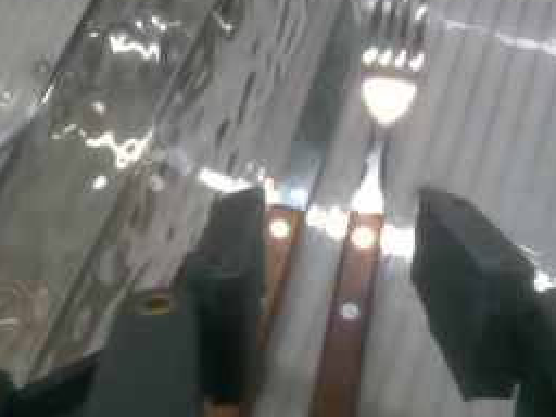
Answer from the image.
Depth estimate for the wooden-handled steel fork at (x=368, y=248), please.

It's 18 cm away.

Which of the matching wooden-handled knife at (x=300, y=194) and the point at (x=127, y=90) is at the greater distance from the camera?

The matching wooden-handled knife at (x=300, y=194).

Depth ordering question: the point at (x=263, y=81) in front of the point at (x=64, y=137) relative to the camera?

No.

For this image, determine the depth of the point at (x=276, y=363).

Depth: 18 cm.

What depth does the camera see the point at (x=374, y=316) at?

About 18 cm.

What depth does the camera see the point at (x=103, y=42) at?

Its depth is about 15 cm.

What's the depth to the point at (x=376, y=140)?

It's about 19 cm away.

